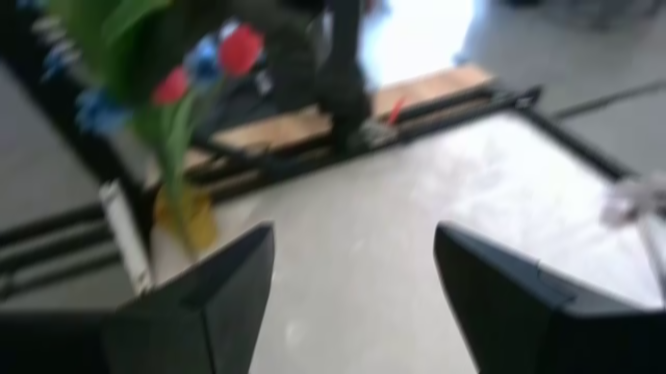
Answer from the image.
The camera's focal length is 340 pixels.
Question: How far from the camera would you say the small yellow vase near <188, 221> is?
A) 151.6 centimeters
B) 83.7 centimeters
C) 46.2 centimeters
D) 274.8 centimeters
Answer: C

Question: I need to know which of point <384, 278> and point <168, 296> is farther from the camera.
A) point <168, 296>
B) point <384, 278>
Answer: B

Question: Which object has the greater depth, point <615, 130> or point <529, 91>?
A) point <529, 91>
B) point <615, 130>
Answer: B

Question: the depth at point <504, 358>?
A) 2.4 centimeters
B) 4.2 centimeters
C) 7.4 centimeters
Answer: C

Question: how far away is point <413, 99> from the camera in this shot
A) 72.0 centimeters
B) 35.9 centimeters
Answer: A

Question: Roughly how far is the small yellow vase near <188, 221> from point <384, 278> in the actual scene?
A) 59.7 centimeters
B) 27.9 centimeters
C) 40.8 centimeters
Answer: B

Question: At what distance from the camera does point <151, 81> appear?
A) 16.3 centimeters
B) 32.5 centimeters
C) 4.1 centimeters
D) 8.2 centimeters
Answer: A

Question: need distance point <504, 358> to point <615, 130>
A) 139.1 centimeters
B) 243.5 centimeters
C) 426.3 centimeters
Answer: B

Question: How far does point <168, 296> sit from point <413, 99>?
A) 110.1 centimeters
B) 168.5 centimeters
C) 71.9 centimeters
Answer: C

